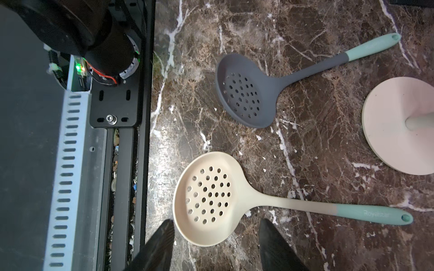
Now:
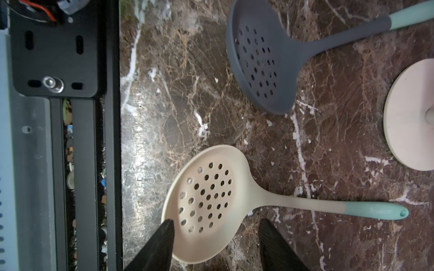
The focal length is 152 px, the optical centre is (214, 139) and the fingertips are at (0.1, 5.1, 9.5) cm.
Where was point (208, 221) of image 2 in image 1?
[211, 215]
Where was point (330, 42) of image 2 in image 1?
[299, 75]
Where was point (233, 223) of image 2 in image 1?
[233, 220]
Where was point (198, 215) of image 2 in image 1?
[201, 208]
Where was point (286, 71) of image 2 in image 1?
[267, 98]
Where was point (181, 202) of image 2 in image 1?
[188, 194]
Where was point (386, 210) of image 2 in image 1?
[383, 213]
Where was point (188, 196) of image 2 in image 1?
[193, 190]
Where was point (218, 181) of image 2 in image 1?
[217, 182]
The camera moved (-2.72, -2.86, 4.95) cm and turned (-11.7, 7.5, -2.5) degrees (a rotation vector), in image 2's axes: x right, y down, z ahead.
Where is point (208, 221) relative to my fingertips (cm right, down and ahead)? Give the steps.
Match in image 1: (211, 215)
Lens distortion: small
Corrected for the turn = (211, 215) rotated by (11.7, -7.5, 2.5) degrees = (189, 179)
Disparity in y = 179 - 221 = -42 px
Pixels from centre = 179 - 139 = 40 px
Depth = (focal length × move down - pixels from centre × move ahead) / disparity = (152 × (-2.86) - 40 × 4.95) / (-42) = (-434.72 - 198) / (-42) = -632.72 / (-42) = 15.1 cm
Right of the camera ≈ -0.6 cm
Down from the camera ≈ 7.6 cm
Offset = (right, down, depth) - fingertips = (-0.6, 7.6, 15.1) - (0.1, 5.1, 9.5) = (-0.7, 2.5, 5.6) cm
Would closing now pinch that exact spot? no
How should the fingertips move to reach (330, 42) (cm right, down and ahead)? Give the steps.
Match in image 1: (299, 75)
Lens distortion: small
Corrected for the turn = (299, 75) rotated by (11.7, -7.5, 2.5) degrees = (286, 44)
Disparity in x = 286 - 330 = -44 px
Pixels from centre = 286 - 214 = 72 px
Depth = (focal length × move right - pixels from centre × move ahead) / disparity = (152 × (-2.72) - 72 × 4.95) / (-44) = (-413.44 - 356.4) / (-44) = -769.84 / (-44) = 17.5 cm
Right of the camera ≈ 13.4 cm
Down from the camera ≈ -10.4 cm
Offset = (right, down, depth) - fingertips = (13.4, -10.4, 17.5) - (0.1, 5.1, 9.5) = (13.3, -15.5, 8.0) cm
Would closing now pinch that exact spot? no
